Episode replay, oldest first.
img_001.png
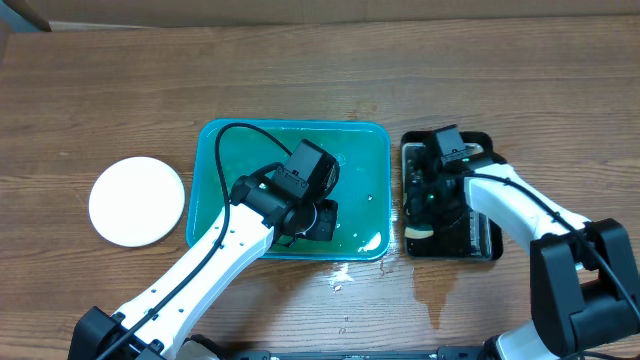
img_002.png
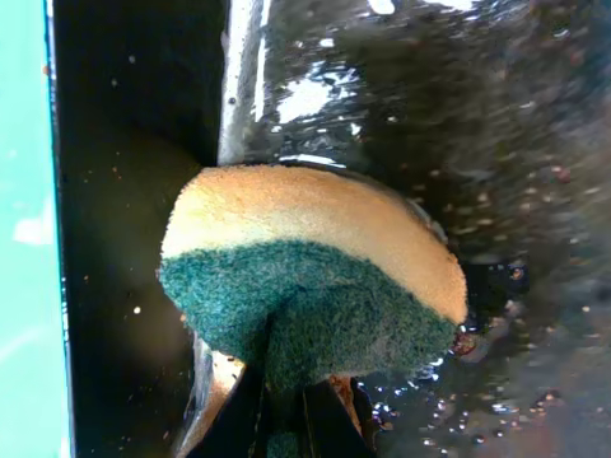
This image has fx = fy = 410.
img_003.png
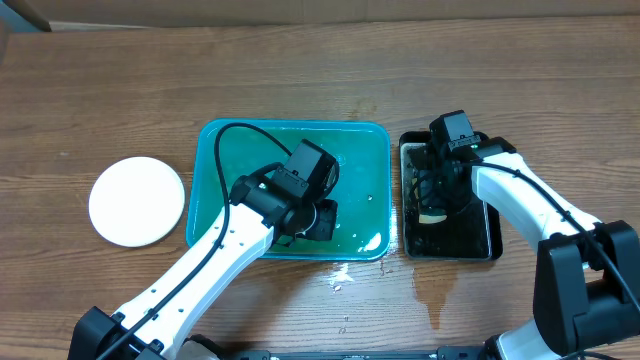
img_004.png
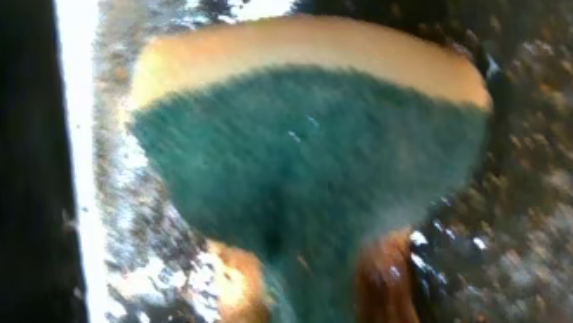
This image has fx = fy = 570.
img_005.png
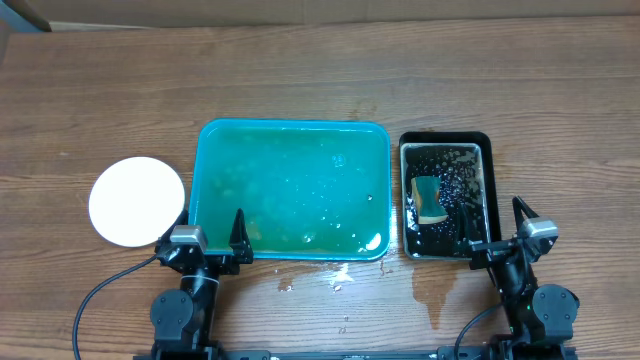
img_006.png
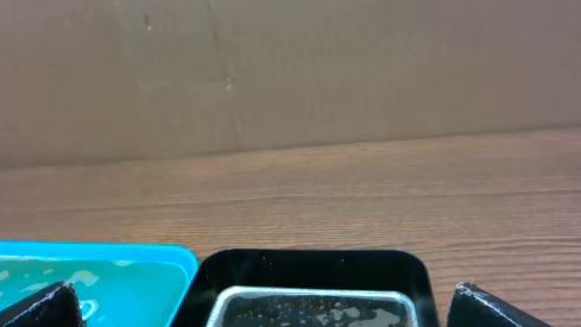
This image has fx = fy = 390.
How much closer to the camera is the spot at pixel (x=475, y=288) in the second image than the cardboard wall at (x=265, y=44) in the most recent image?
47.5 cm

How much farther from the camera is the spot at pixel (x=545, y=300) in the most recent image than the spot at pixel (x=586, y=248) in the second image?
22.9 cm

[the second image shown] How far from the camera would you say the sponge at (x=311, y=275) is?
approx. 7.6 cm

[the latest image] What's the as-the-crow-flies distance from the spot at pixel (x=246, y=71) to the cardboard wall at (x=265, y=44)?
approx. 5.1 cm

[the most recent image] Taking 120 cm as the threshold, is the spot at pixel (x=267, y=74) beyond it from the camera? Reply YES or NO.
NO

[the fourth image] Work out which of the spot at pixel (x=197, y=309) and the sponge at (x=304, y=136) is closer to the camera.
the sponge at (x=304, y=136)

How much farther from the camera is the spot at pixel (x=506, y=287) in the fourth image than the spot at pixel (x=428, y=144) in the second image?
3.6 cm

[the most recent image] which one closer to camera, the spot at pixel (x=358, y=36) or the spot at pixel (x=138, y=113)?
the spot at pixel (x=358, y=36)

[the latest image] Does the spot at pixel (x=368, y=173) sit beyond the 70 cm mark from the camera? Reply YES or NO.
NO

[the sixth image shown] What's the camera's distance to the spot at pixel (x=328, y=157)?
approx. 59.0 cm

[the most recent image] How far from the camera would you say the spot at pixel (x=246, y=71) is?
approx. 58.6 cm

